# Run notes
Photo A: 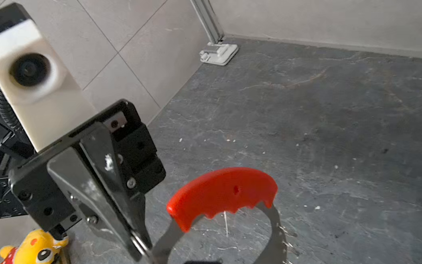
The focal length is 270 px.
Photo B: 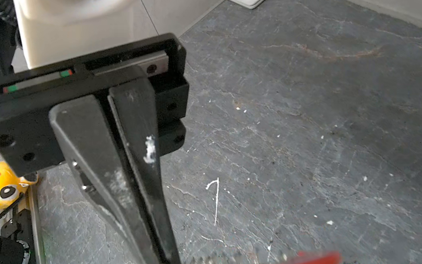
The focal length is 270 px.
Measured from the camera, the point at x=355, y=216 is 358mm away.
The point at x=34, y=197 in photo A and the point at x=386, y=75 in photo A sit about 556mm from each other.
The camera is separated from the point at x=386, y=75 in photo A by 517mm.
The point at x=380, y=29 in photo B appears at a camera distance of 495mm.
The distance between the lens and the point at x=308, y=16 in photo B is 563mm.
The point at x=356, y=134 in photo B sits 412mm from the camera.
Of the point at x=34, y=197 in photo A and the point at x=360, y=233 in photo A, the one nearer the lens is the point at x=34, y=197 in photo A.
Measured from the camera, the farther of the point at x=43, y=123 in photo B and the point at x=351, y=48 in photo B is the point at x=351, y=48 in photo B.
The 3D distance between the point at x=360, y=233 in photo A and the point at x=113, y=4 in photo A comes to 689mm.
